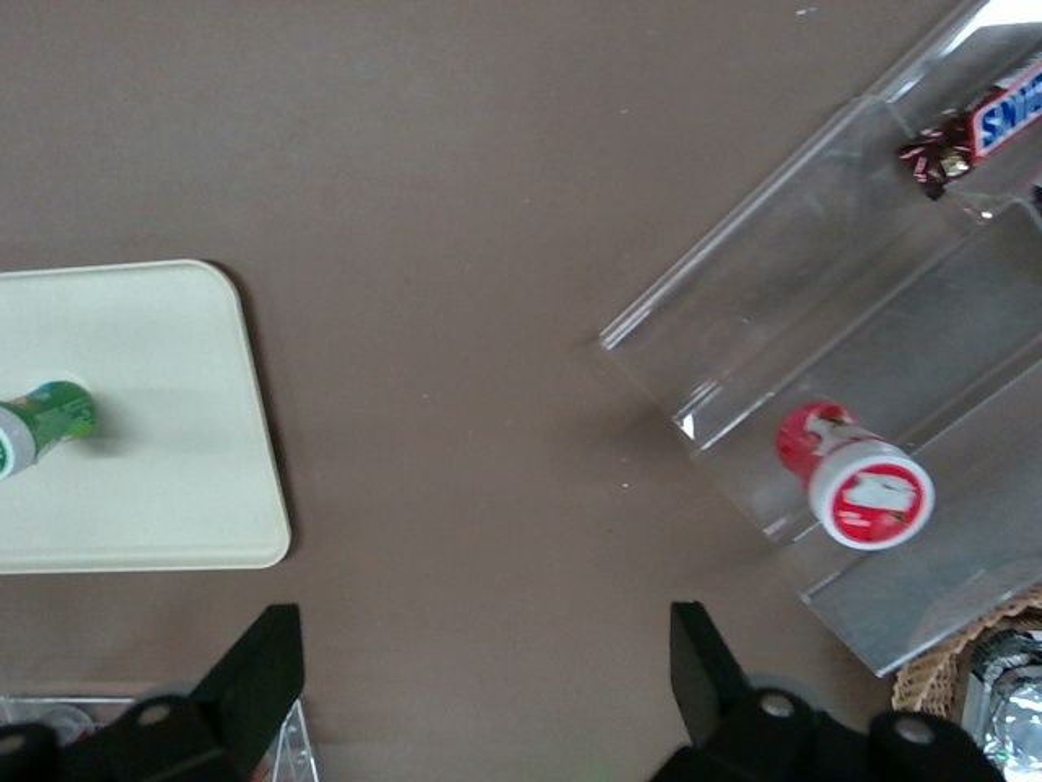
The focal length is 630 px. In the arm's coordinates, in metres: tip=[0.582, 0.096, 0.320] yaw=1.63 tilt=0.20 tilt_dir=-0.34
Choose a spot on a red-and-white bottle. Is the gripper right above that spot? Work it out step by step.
Red-and-white bottle: at (857, 483)
Going straight down, the gripper lands at: (550, 327)
Offset right in the picture ≈ 0.159 m
Offset up in the picture ≈ -0.043 m
Picture right, in the arm's axes = (cos(yaw), sin(yaw)) = (cos(1.63), sin(1.63)) = (-0.059, 0.998)
Picture up, in the arm's axes = (-sin(yaw), cos(yaw)) = (-0.998, -0.059)
Move = offset right × picture right + offset up × picture up = 0.159 × (-0.059, 0.998) + (-0.043) × (-0.998, -0.059) = (0.034, 0.161) m
Goal = tip + move = (0.582, 0.096) + (0.034, 0.161) = (0.616, 0.257) m
Length of the move = √(0.034² + 0.161²) = 0.165 m
Lined up (within 0.02 m)? 0.165 ≥ 0.02, so no
